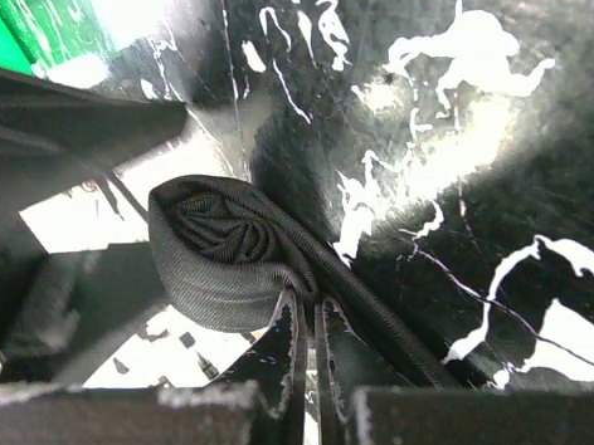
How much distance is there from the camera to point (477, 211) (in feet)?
0.245

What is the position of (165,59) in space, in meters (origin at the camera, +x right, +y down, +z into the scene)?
(-0.038, -0.048, 0.147)

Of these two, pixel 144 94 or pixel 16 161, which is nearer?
pixel 16 161

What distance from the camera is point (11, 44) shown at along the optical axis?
38.3cm

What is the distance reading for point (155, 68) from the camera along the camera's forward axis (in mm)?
160

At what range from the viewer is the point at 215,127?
146 millimetres

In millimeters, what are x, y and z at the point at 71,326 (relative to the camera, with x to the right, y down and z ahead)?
(-81, 37, 179)

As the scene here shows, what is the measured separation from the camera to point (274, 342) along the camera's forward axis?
0.335 feet

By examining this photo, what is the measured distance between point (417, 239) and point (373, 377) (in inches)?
1.08

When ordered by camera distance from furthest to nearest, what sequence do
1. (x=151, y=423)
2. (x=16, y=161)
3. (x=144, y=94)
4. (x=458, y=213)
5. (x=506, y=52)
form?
(x=144, y=94) > (x=16, y=161) > (x=458, y=213) > (x=506, y=52) > (x=151, y=423)

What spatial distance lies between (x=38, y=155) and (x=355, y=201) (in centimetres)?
8.4

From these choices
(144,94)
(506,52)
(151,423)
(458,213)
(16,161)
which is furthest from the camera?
(144,94)

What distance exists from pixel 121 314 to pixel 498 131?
0.156 metres

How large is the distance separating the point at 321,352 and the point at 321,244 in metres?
0.041

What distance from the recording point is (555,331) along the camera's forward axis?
0.249 ft

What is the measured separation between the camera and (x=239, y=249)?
140 mm

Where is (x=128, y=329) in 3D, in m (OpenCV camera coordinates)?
(-0.061, 0.039, 0.180)

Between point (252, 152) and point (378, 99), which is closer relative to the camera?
point (378, 99)

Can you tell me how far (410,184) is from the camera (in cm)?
8.5

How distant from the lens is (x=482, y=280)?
0.084 m

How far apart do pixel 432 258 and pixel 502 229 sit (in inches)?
0.86

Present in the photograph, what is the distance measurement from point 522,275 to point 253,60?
6.8 cm

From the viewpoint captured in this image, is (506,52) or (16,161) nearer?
(506,52)
